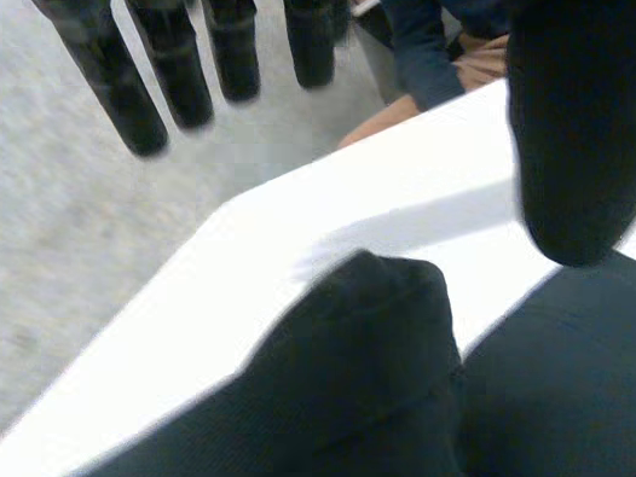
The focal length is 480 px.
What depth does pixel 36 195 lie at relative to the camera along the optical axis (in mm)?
700

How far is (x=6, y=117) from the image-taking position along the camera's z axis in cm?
69.2

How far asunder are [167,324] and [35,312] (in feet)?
0.724

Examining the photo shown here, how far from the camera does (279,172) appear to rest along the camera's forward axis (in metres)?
1.136

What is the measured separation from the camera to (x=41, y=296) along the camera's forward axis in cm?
67.5

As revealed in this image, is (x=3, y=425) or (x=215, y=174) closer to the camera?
(x=3, y=425)

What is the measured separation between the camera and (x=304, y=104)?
1.274m

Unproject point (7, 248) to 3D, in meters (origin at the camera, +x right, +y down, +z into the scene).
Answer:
(-0.434, 0.013, 0.655)

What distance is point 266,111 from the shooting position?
3.766 feet

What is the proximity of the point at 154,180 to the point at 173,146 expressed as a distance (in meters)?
0.089

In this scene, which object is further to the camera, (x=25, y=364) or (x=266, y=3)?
(x=266, y=3)

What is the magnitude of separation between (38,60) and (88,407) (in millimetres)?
559

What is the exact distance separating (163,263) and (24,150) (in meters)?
0.281

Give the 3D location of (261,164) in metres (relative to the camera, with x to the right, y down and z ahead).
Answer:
(-0.130, -0.171, 1.094)

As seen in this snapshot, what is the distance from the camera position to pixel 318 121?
130.8cm

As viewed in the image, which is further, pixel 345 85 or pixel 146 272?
pixel 345 85

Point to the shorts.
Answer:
[360, 401]

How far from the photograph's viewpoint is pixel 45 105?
2.427ft
